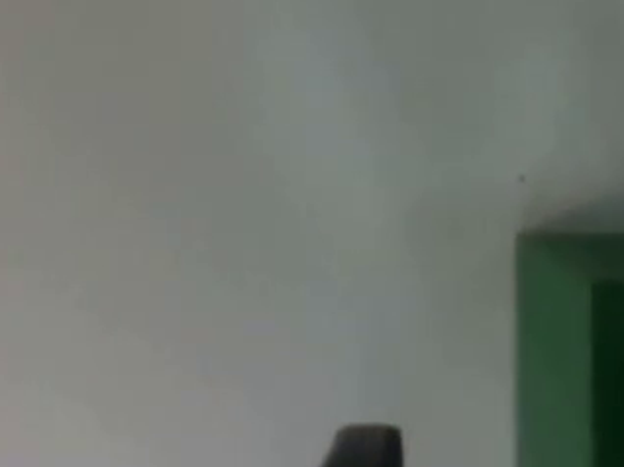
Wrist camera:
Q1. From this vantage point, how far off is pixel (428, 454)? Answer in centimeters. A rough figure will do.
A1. About 19 centimeters

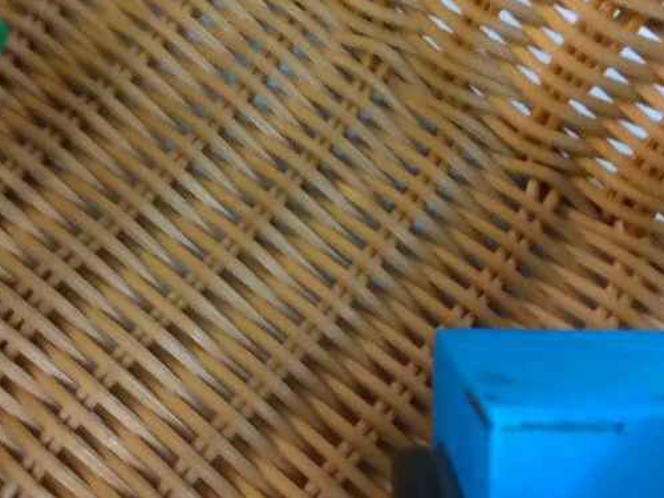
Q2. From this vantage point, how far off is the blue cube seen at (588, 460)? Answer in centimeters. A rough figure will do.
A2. About 9 centimeters

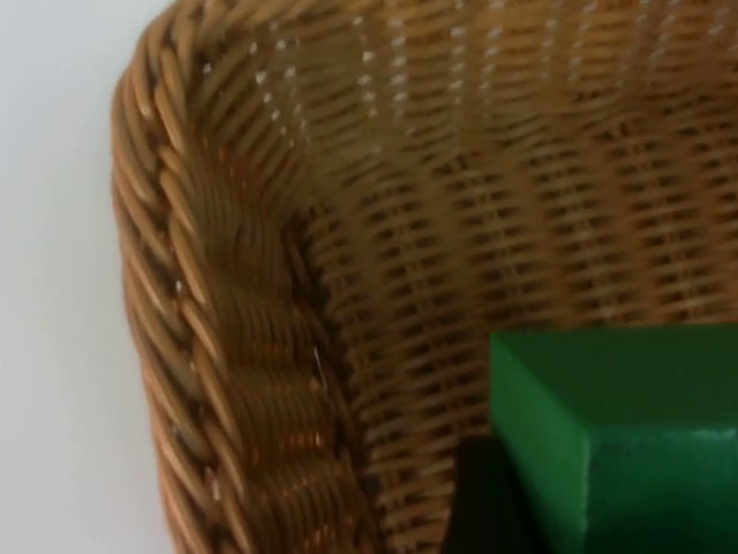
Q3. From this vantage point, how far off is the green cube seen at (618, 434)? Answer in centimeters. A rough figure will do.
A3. About 8 centimeters

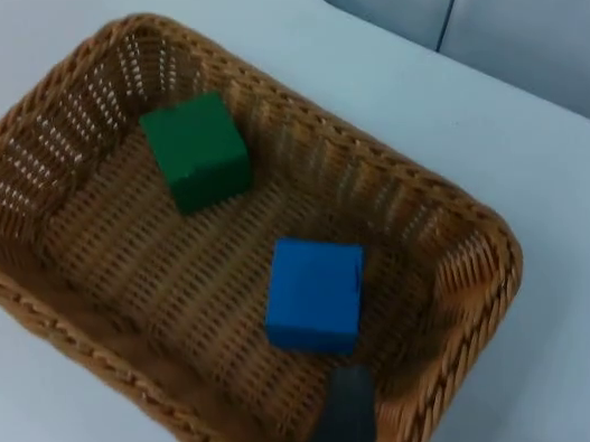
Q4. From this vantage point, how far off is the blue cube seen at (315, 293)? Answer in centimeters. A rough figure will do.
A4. About 36 centimeters

